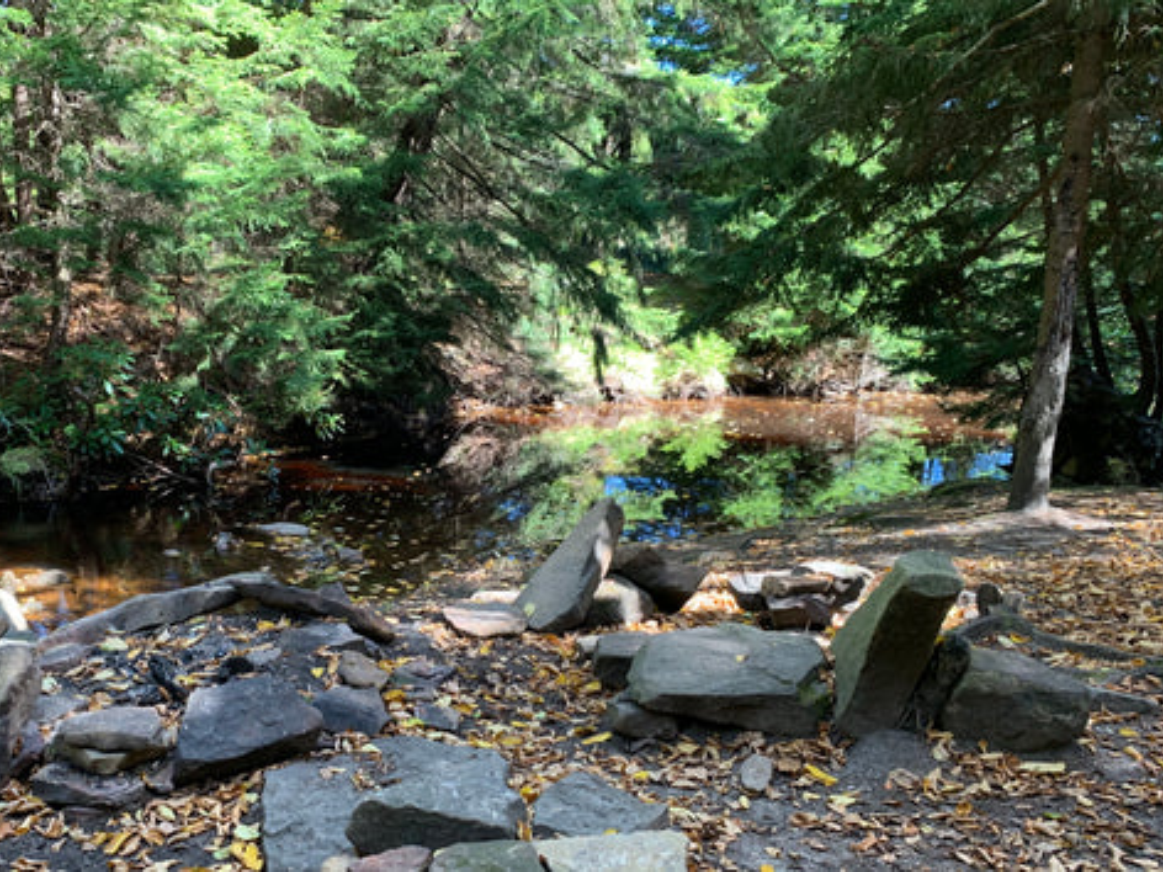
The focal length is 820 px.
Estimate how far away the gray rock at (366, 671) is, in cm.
425.0
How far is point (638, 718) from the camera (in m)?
3.793
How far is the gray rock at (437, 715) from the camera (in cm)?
399.6
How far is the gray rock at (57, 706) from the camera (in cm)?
389.9
